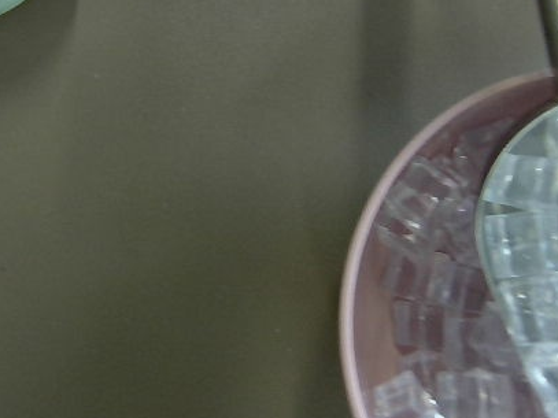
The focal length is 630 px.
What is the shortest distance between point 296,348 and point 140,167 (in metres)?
0.122

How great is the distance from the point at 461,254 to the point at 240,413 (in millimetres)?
131

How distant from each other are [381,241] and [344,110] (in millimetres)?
86

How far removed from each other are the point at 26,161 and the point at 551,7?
25.0 cm

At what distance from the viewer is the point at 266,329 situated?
324mm

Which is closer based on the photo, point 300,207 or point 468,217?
point 468,217

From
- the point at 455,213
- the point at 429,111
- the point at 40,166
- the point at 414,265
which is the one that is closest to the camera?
the point at 455,213

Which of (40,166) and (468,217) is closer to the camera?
(468,217)

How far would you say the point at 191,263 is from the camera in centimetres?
32.5

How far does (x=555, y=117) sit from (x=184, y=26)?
191mm

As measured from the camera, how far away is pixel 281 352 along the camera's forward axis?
0.324 metres

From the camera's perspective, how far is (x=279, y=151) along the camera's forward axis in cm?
33.5

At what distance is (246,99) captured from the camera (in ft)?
1.104

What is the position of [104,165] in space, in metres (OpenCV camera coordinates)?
(-0.091, -0.023, 0.325)

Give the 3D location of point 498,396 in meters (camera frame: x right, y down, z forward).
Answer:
(0.088, 0.075, 0.272)

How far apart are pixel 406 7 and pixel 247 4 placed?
0.288ft

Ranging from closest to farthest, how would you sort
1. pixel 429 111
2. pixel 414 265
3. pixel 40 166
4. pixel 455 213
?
pixel 455 213 → pixel 414 265 → pixel 40 166 → pixel 429 111

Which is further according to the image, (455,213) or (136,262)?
(136,262)

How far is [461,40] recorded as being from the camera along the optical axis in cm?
35.2

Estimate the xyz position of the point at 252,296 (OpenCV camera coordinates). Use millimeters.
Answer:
(-13, 44, 325)

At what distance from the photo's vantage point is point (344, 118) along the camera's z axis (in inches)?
13.39

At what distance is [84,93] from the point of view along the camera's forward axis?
0.328 metres

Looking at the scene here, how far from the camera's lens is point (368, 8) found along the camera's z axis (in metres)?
0.349
